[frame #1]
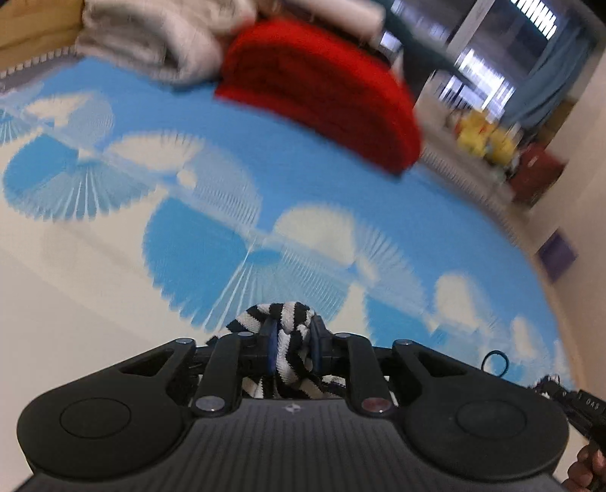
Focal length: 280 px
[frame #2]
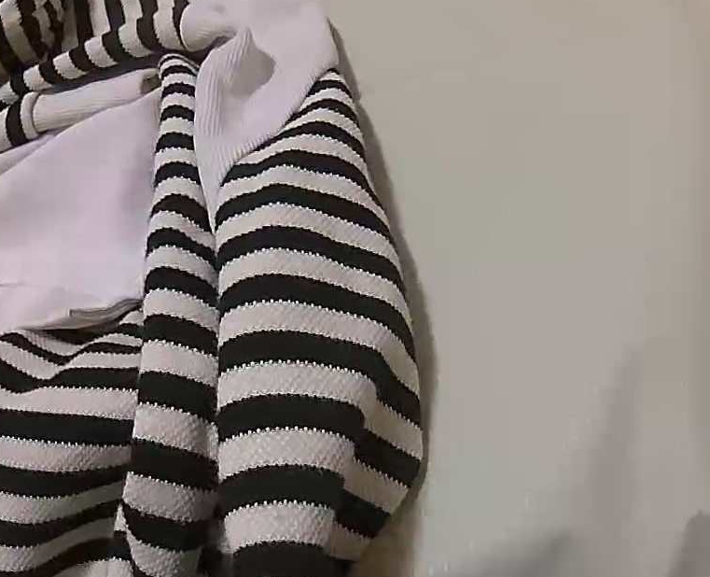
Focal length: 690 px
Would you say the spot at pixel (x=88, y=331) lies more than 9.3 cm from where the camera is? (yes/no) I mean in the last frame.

yes

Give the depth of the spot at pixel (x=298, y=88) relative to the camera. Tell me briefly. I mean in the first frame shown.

Maybe 58.8 cm.

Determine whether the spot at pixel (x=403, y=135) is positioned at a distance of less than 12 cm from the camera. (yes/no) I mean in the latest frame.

no

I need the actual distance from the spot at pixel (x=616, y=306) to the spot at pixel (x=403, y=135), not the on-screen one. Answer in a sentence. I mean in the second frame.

My estimate is 9.7 cm.

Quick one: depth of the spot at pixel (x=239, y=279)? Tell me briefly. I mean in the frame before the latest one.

Looks like 30.6 cm.

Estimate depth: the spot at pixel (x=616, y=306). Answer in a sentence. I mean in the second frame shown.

I'd say 20.5 cm.

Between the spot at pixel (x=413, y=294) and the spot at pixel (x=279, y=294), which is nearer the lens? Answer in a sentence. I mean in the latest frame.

The spot at pixel (x=279, y=294) is closest.

